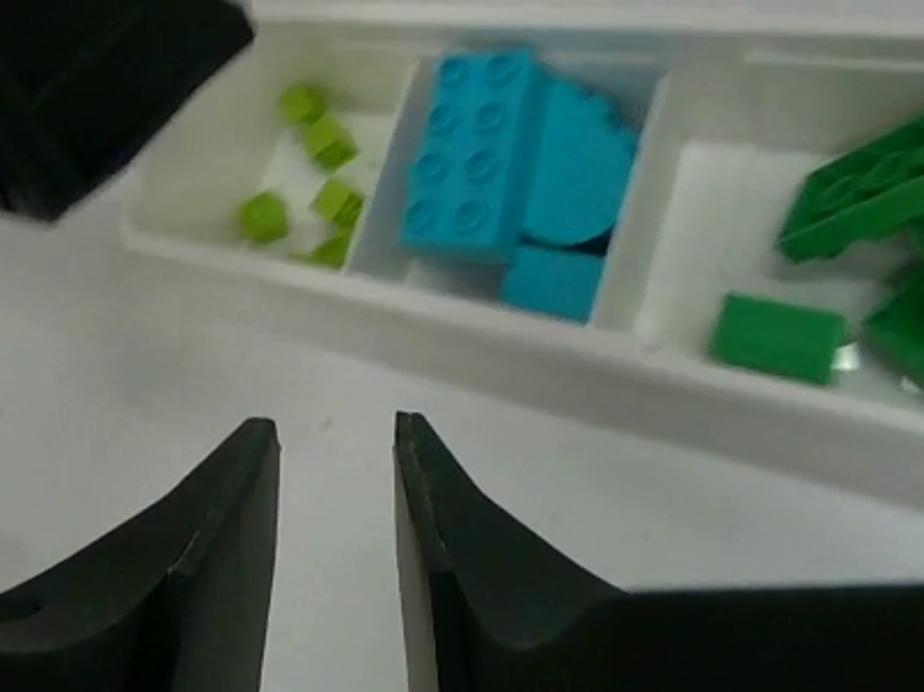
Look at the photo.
The left/right displacement of the small yellow-green brick at x=262, y=214 relative to the tool tip is 3.5 cm to the left.
The left/right displacement of the white tray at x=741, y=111 relative to the tool tip is 11.8 cm to the right.
The axial distance from the jaws to the small yellow-green brick at x=262, y=214 is 18.4 cm.
The approach-axis offset between the TCP and the white tray is 13.9 cm.
